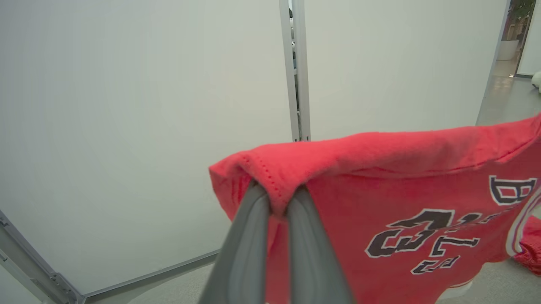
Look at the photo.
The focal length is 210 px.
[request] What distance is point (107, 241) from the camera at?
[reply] About 72.6 cm.
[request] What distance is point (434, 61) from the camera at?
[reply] About 85.0 cm.
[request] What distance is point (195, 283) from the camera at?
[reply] About 48.2 cm.
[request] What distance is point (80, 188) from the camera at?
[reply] About 62.7 cm.
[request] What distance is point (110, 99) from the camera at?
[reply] About 56.2 cm.
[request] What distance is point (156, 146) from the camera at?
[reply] About 65.5 cm.
